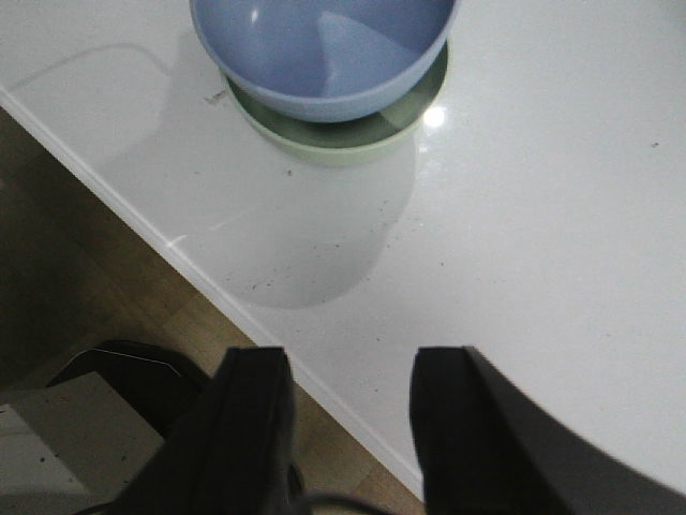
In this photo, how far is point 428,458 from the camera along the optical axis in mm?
96

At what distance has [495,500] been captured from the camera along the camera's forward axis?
0.076 meters

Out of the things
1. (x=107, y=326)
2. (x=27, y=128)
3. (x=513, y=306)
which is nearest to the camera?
(x=513, y=306)

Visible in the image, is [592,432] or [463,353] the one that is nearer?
[463,353]

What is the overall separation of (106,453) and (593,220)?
2.224ft

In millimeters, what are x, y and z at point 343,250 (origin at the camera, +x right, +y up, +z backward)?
(3, -3, -332)

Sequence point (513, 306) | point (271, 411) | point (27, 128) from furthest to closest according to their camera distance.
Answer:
point (27, 128)
point (513, 306)
point (271, 411)

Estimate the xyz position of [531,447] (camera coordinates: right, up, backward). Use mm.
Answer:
(27, -28, -75)

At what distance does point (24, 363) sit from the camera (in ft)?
3.608

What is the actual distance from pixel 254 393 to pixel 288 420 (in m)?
0.015

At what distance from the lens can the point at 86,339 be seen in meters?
1.119

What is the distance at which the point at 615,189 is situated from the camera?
0.350 meters

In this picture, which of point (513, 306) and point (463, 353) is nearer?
point (463, 353)

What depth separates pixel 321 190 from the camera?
344 millimetres

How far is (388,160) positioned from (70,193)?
1.086 metres

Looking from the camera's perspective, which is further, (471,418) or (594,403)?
(594,403)

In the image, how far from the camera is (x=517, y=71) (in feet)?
1.236

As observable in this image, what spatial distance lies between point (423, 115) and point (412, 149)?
0.211 ft

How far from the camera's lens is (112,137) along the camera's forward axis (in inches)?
13.88

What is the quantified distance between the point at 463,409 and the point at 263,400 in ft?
0.112

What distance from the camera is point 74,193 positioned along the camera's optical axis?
4.003ft

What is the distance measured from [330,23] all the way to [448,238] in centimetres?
16.0

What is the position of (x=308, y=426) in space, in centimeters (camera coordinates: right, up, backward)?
(-6.2, -35.6, -104.1)
